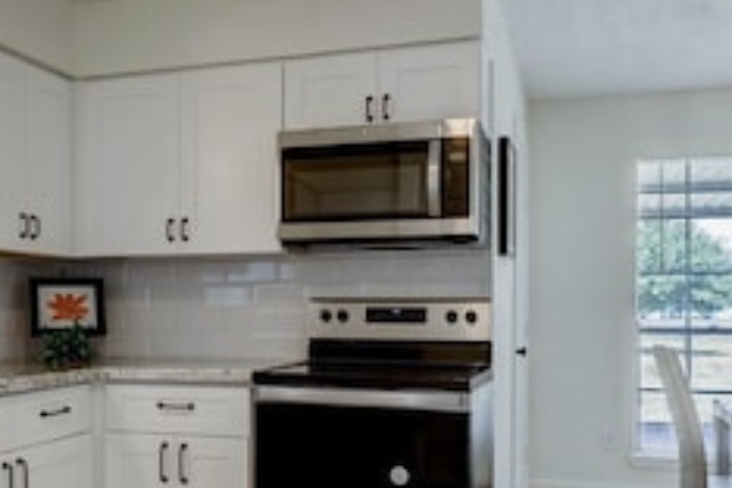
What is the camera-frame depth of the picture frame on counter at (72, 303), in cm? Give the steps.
Edges: (30, 307), (106, 307)
Real size across the line of sight ≈ 33.9 cm
Size in the image = 106 − 30 = 76 px
Focal length ≈ 810 px
Depth = focal length × real size / size in the image = 810 × 33.9 / 76 = 361.3 cm
